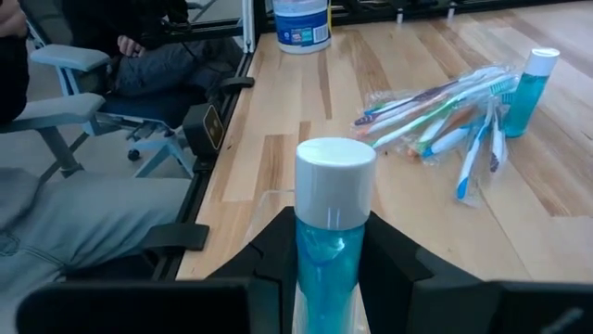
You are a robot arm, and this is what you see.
Operator: Slicing the image top to bottom at a point between the toothbrush at [474, 148] and the blue bottle at [334, 167], would the toothbrush at [474, 148] be in the left or right half? Return JSON.
Robot: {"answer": "right"}
Operator: Where, left or right, would the toothbrush at [474, 148] be in a left-right mirrored copy of the picture? Return JSON.
Robot: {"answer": "left"}
Operator: Does `assert z(the small teal bottle at [542, 60]) >= z(the blue bottle at [334, 167])` pass, with z the distance along the camera's optical axis? Return JSON.
Robot: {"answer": "yes"}
Operator: To move the small teal bottle at [542, 60] toward the middle of the image, do I slide it right or left? Return JSON.
Robot: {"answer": "left"}
